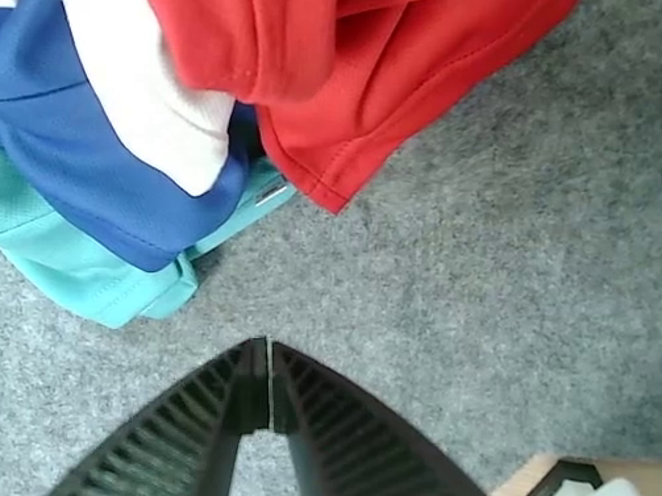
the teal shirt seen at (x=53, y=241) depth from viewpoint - 0.217 m
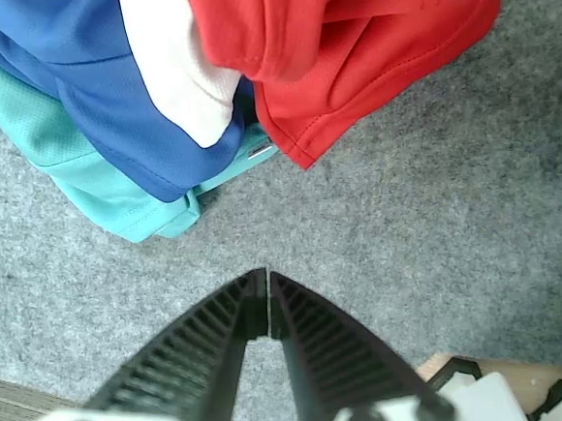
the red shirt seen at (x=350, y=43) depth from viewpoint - 0.179 m
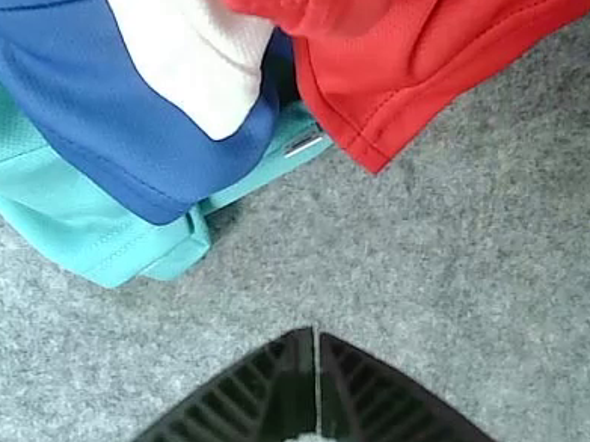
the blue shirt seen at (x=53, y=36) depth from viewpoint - 0.186 m
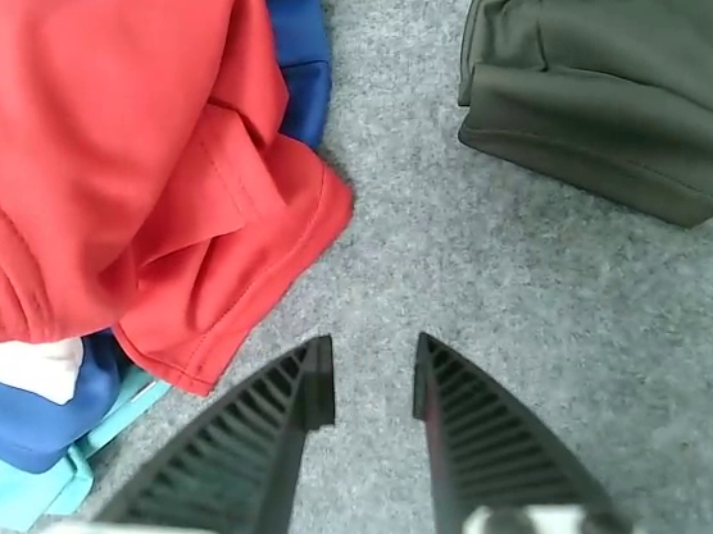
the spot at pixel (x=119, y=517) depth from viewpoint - 0.081 m
